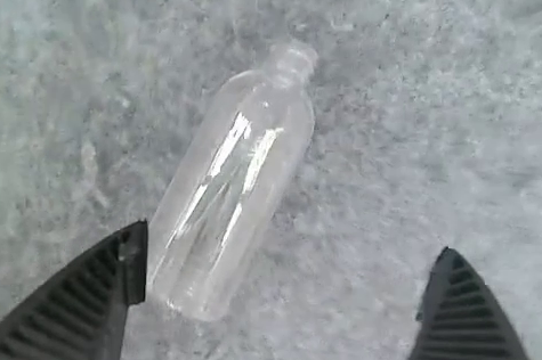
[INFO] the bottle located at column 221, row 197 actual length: 13 centimetres
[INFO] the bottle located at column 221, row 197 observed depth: 23 centimetres
